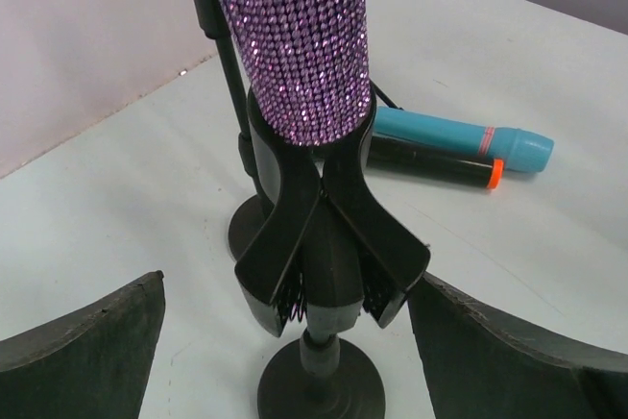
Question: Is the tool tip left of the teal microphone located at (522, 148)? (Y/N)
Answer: Y

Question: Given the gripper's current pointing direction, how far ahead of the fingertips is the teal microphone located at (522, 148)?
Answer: 270 mm

